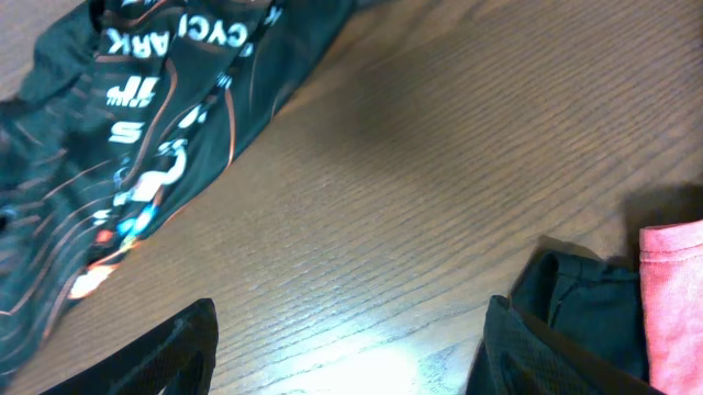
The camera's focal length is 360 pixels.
Input: Which way in the image, up or down, should the robot move the black fabric at pixel (165, 77) to put it at the coral-red garment at pixel (670, 243)?
Output: down
Input: Which side of the black fabric at pixel (165, 77) are the gripper jaws on in the image, right or left?
Output: right
Input: Left or right: which lateral move takes the gripper toward the coral-red garment at pixel (670, 243)?
Output: right
